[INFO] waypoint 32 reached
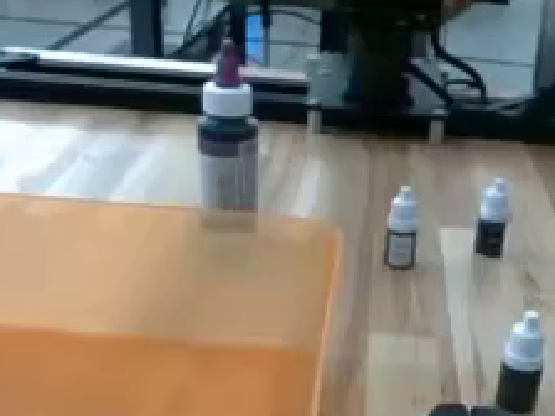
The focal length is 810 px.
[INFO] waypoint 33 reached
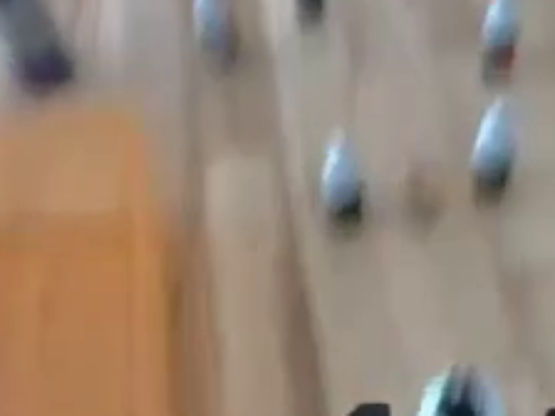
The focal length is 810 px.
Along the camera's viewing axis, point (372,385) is 35.3 cm out.
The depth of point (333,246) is 40.2 cm.
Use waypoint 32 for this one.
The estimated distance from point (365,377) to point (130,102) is 43.2 cm.
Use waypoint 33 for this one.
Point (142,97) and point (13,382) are 18.1 cm apart.
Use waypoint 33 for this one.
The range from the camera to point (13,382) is 38.5 cm.
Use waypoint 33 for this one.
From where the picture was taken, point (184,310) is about 39.3 cm away.
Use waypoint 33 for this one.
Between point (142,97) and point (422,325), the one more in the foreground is point (422,325).
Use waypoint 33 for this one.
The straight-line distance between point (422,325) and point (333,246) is 6.3 cm.
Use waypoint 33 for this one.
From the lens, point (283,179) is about 43.2 cm away.
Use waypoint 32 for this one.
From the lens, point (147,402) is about 32.9 cm away.
